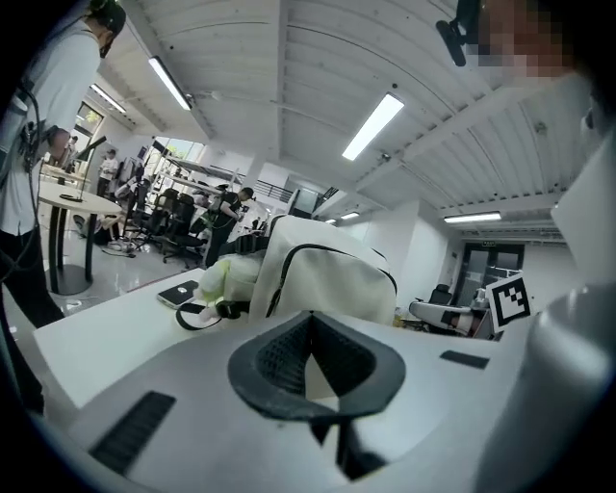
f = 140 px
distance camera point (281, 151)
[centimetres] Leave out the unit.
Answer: 295.7
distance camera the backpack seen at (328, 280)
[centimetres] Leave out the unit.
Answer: 22.8
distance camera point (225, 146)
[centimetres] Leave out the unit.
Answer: 287.3
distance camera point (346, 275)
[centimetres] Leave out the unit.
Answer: 24.6
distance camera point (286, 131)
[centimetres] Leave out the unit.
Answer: 236.8
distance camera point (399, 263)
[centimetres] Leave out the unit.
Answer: 290.6
